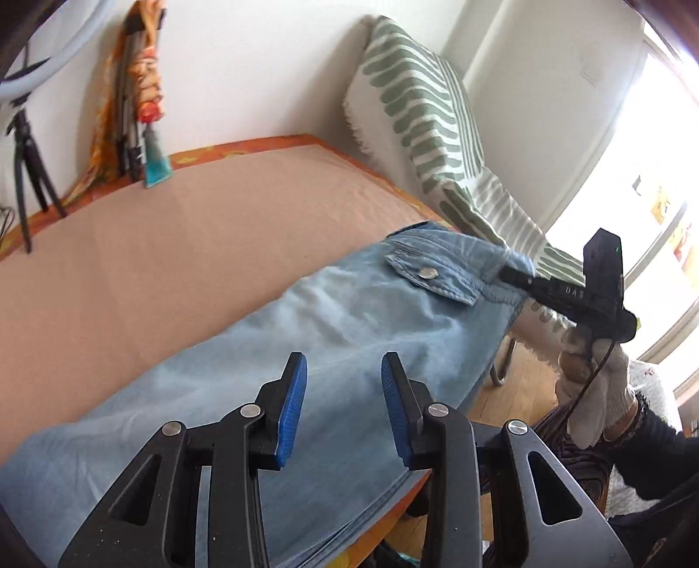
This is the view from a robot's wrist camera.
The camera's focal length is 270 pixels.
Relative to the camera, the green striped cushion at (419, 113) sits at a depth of 54.0 centimeters.
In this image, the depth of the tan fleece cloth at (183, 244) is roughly 28.6 centimeters.
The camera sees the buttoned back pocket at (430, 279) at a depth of 26.4 centimeters.
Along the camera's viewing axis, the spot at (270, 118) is 54.7 centimeters out.
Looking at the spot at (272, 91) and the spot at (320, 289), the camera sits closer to the spot at (320, 289).
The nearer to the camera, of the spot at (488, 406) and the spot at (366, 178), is the spot at (366, 178).
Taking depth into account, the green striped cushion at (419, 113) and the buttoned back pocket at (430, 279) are 51.2 centimeters apart.
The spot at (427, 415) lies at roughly 7.1 centimeters from the camera.
